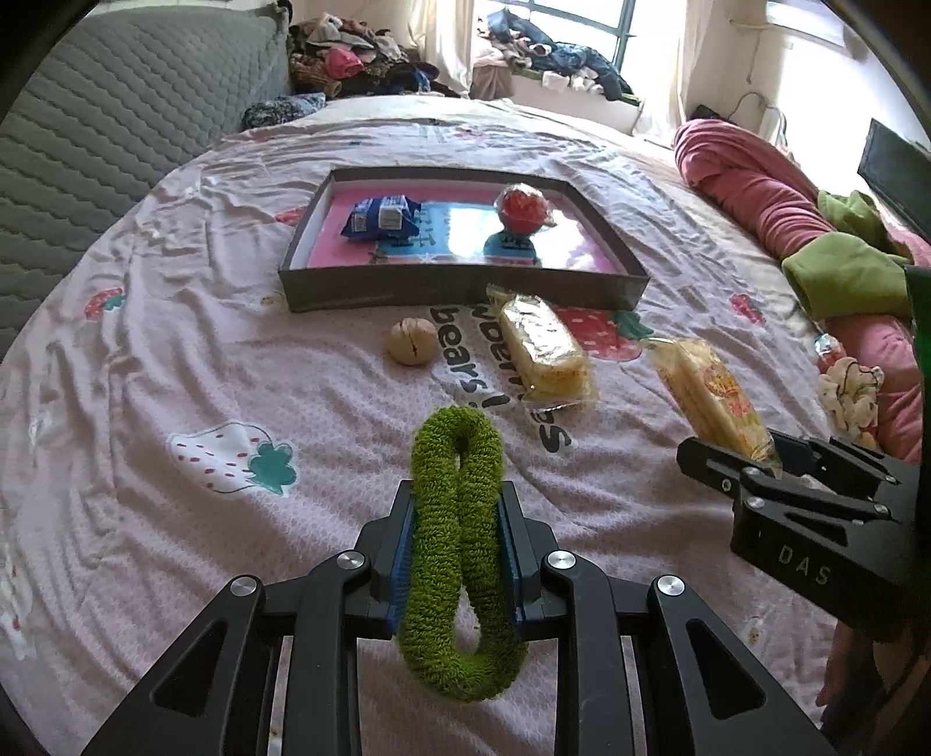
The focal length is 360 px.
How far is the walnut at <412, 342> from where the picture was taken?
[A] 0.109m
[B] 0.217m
B
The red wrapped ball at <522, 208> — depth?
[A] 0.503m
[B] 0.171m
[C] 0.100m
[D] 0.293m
D
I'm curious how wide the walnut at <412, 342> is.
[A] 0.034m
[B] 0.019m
A
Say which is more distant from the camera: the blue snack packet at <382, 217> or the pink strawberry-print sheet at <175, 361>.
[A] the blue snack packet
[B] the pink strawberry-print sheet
A
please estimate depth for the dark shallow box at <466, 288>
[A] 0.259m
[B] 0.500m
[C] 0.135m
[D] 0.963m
A
